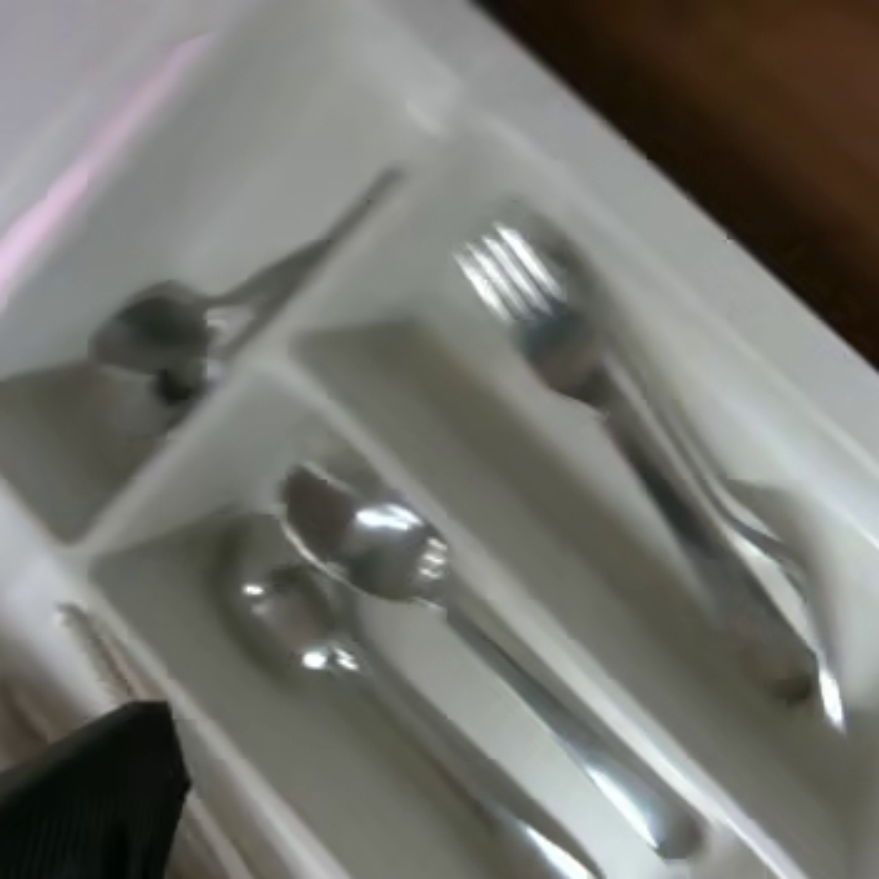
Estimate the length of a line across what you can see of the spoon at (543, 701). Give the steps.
Physical span ~ 19.1 cm
Edge pixels: (295, 471), (697, 845)
Span in the image = sqrt((697 - 295)**2 + (845 - 471)**2) = 549 px
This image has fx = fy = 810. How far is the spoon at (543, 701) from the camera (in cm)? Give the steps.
Distance from the camera = focal length * physical span / span in the image = 810 * 19.1 / 549 = 28.2 cm
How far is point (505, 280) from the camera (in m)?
0.28
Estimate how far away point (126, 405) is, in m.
0.31
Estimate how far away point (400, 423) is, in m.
0.27
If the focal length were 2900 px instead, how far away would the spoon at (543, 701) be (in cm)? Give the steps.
Distance from the camera = focal length * physical span / span in the image = 2900 * 19.1 / 549 = 100.9 cm
